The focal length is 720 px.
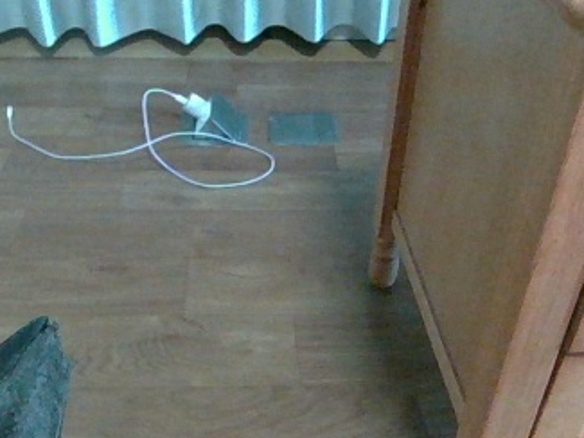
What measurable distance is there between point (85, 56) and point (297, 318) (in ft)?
2.943

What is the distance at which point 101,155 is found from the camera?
3.879 ft

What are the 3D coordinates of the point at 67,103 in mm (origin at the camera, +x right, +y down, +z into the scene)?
(-423, -218, 1337)

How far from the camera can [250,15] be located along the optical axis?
1514 millimetres

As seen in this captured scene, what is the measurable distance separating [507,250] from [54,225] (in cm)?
73.6

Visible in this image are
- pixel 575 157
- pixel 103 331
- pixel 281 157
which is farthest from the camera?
pixel 281 157

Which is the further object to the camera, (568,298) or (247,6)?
(247,6)

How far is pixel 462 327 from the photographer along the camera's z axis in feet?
1.947

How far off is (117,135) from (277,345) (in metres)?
0.568

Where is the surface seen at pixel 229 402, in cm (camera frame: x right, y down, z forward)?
(-6.8, 19.9, 77.9)

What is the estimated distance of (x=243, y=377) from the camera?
2.654ft

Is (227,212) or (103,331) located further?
(227,212)

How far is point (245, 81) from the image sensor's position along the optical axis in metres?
1.449

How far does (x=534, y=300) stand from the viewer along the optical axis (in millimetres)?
444

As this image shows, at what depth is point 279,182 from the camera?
44.91 inches

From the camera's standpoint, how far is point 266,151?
121.9 centimetres

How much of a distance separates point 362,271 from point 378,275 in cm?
4.1

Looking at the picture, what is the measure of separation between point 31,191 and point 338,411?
604 mm

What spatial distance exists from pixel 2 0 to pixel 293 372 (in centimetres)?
108.6

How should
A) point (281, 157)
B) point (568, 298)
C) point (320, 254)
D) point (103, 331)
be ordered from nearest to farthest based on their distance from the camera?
point (568, 298)
point (103, 331)
point (320, 254)
point (281, 157)

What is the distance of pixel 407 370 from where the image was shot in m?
0.825

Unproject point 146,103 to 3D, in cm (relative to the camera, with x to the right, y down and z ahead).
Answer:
(-27.4, -21.8, 134.0)

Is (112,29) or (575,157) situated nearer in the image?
(575,157)
